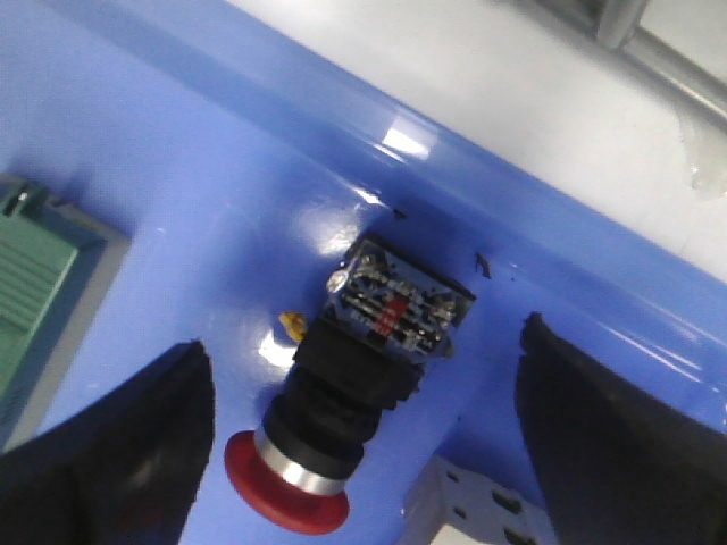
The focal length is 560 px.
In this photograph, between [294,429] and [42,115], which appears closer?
[294,429]

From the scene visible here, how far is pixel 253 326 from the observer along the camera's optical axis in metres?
0.18

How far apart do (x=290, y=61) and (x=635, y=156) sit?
0.10 metres

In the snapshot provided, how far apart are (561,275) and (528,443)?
0.06 m

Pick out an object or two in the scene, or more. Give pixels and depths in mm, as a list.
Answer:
- blue tray (172, 170): 173 mm
- button (347, 410): 146 mm
- white-grey block (471, 512): 148 mm
- green block (28, 285): 148 mm

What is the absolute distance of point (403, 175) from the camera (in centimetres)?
14.7

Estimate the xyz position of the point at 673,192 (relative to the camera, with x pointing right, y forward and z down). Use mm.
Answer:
(92, 167, -16)

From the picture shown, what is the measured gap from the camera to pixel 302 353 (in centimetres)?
14.4

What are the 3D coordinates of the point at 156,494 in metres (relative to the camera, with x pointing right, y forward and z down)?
(-0.032, 0.087, 0.038)

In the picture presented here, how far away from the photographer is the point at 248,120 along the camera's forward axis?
16.9 cm

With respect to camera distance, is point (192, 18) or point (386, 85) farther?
point (386, 85)

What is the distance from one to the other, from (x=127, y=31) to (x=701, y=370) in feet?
0.62

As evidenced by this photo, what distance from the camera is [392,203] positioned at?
168 millimetres

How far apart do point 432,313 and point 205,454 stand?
0.06 m

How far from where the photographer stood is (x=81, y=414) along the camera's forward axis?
0.272 feet

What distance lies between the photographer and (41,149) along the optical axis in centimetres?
17.5

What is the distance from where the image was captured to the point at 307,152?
0.17 metres
